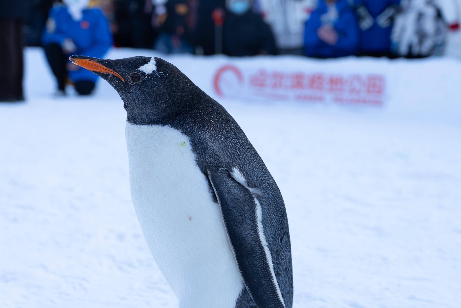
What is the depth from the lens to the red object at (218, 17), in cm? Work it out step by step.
Edges: (218, 7), (218, 25)
Physical size across the line of sight ≈ 23.8 cm
Size in the image = 25 - 7 = 18 px
Focal length ≈ 870 px
Depth = focal length * physical size / size in the image = 870 * 23.8 / 18 = 1150.3 cm
